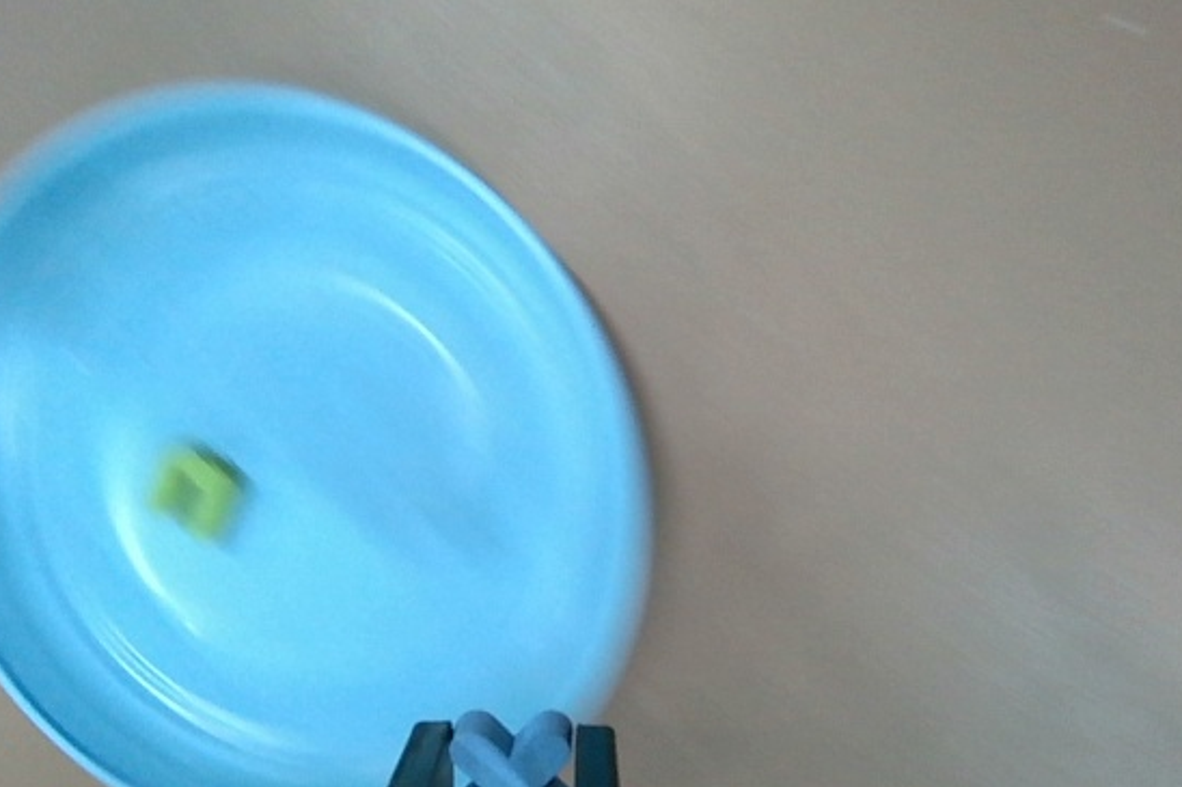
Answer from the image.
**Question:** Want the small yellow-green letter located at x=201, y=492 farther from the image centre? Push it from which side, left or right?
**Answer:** Right.

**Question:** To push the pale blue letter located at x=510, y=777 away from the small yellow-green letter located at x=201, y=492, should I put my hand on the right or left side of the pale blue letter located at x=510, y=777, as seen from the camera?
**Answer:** Left.

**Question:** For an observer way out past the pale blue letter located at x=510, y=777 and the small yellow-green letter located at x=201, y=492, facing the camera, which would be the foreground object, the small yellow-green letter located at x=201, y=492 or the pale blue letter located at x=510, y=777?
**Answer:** The small yellow-green letter.

